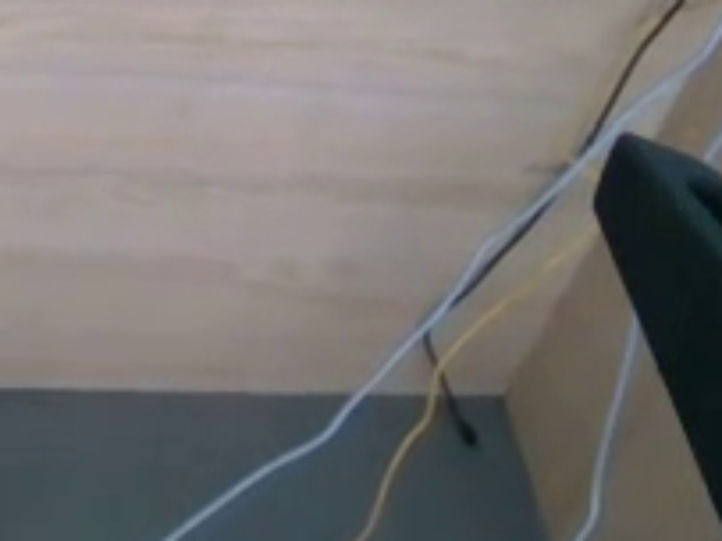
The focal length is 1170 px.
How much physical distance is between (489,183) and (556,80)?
0.403ft

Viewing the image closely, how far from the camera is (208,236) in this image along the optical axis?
110.6 cm

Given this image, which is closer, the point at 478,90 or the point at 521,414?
the point at 478,90

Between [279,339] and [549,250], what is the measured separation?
0.275 metres

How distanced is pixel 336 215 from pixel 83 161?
0.244m

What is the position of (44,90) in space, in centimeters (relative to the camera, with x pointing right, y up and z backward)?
(-25.1, 14.0, -93.4)

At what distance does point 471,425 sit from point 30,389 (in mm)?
472

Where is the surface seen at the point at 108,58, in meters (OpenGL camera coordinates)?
(-0.197, 0.163, -0.928)

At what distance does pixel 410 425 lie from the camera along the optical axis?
1330 mm

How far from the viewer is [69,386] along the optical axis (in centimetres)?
123.2

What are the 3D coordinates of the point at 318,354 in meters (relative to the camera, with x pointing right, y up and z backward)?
(-0.048, -0.092, -1.280)

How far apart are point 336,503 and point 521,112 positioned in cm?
43.7

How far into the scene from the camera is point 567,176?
114.3cm

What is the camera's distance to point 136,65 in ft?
3.077

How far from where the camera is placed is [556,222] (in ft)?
3.915

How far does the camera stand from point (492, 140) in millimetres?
1097

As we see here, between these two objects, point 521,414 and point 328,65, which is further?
point 521,414

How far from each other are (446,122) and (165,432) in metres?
0.436

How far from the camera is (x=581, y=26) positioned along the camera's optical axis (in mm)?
1017

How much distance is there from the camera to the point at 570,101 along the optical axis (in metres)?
1.079

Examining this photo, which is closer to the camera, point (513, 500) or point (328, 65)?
point (328, 65)
